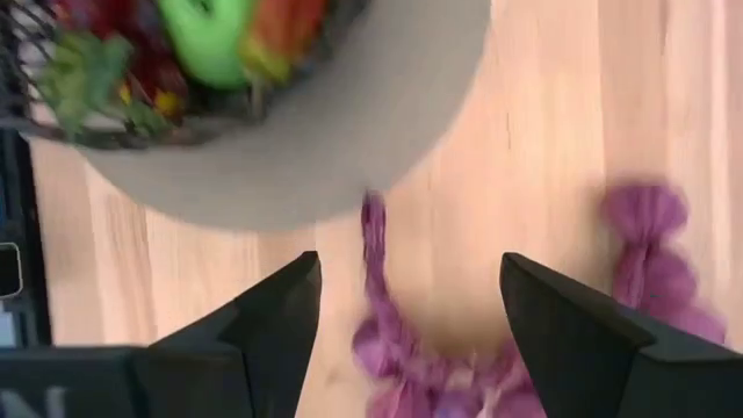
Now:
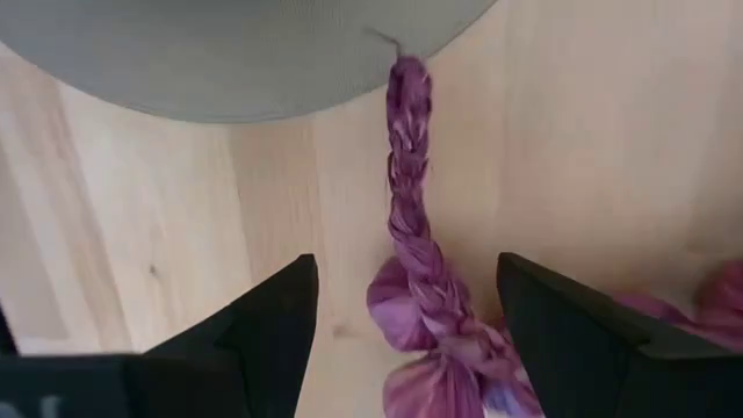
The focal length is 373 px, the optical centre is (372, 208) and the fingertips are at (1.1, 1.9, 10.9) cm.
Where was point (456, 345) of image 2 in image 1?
[411, 363]
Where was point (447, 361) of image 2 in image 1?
[407, 377]
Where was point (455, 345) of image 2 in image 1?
[410, 363]
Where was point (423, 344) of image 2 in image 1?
[391, 368]
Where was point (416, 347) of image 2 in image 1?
[386, 372]
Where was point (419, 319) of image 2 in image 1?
[387, 350]
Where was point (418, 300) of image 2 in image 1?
[386, 335]
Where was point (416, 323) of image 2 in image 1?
[385, 354]
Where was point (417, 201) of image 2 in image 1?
[381, 274]
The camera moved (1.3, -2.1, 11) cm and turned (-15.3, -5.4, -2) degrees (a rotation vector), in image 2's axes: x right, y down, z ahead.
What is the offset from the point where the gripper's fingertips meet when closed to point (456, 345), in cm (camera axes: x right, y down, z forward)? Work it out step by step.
In image 1: (411, 363)
Lens distortion: small
Without the rotation = (411, 363) rotated by (15.3, 5.4, 2) degrees = (440, 259)
Shift in y = 259 − 345 = -86 px
Pixels from centre = 259 − 208 = 51 px
Depth = (focal length × move down − pixels from centre × move ahead) / shift = (373 × (-2.1) − 51 × 11) / (-86) = (-783.3 − 561) / (-86) = -1344.3 / (-86) = 15.6 cm
Right of the camera = (x − centre x) × depth / focal length = (456 − 372) × 15.6 / 373 = 3.5 cm
Down from the camera = (y − centre y) × depth / focal length = (345 − 208) × 15.6 / 373 = 5.7 cm
From the fingertips = (right, down, depth) − fingertips = (3.5, 5.7, 15.6) − (1.1, 1.9, 10.9) = (2.4, 3.8, 4.7) cm
Is that point where the fingertips would close? no
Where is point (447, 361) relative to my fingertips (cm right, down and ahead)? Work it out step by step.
In image 1: (407, 377)
Lens distortion: small
Without the rotation = (407, 377) rotated by (15.3, 5.4, 2) degrees = (435, 270)
Shift in y = 270 − 361 = -91 px
Pixels from centre = 270 − 208 = 62 px
Depth = (focal length × move down − pixels from centre × move ahead) / shift = (373 × (-2.1) − 62 × 11) / (-91) = (-783.3 − 682) / (-91) = -1465.3 / (-91) = 16.1 cm
Right of the camera = (x − centre x) × depth / focal length = (447 − 372) × 16.1 / 373 = 3.2 cm
Down from the camera = (y − centre y) × depth / focal length = (361 − 208) × 16.1 / 373 = 6.6 cm
From the fingertips = (right, down, depth) − fingertips = (3.2, 6.6, 16.1) − (1.1, 1.9, 10.9) = (2.1, 4.7, 5.2) cm
Is that point where the fingertips would close? no
